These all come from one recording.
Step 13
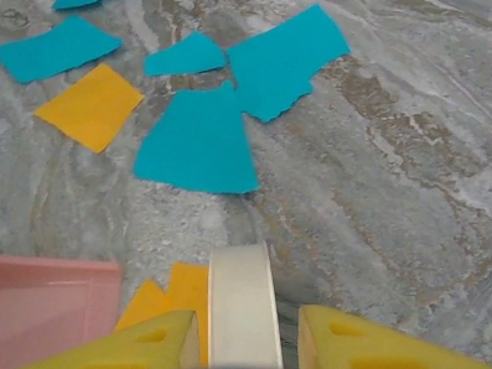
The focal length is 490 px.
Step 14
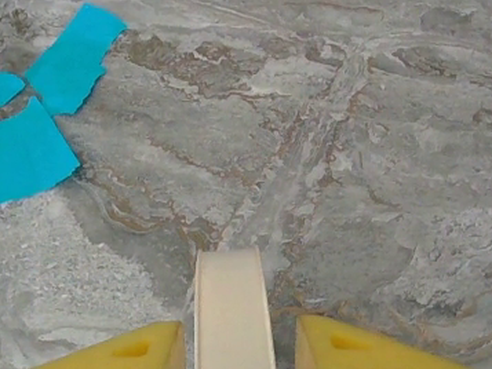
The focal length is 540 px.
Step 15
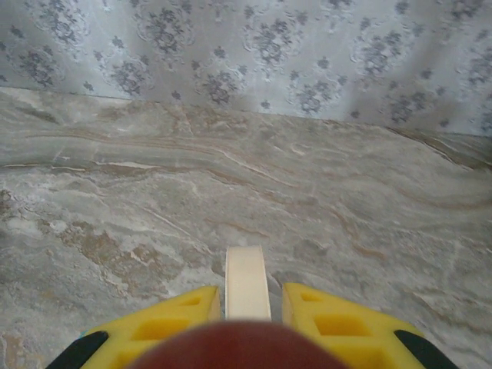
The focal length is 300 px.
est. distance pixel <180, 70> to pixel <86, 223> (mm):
202
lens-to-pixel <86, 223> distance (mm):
290
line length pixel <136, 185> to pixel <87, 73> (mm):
172
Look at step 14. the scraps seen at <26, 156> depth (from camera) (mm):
340
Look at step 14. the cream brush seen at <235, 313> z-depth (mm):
163
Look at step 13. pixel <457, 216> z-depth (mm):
269
